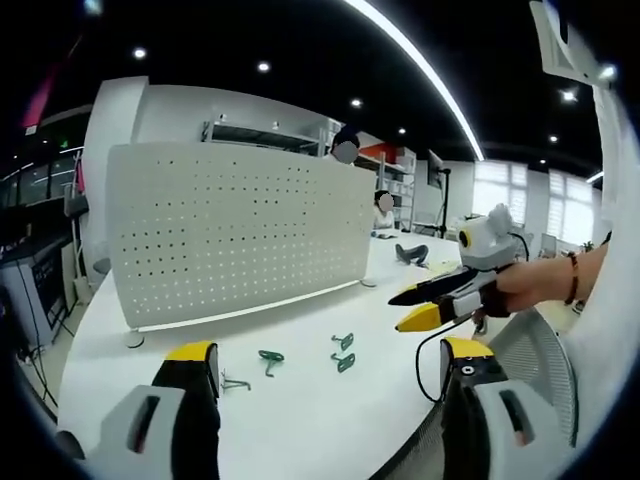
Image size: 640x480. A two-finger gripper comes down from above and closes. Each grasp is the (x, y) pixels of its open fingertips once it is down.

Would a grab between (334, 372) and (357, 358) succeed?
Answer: Yes

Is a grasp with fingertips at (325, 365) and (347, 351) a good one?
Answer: No

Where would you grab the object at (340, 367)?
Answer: [[326, 373], [361, 355]]

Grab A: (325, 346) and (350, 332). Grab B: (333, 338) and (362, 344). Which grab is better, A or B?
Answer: B

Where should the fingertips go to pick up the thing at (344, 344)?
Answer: [[333, 339], [360, 346]]

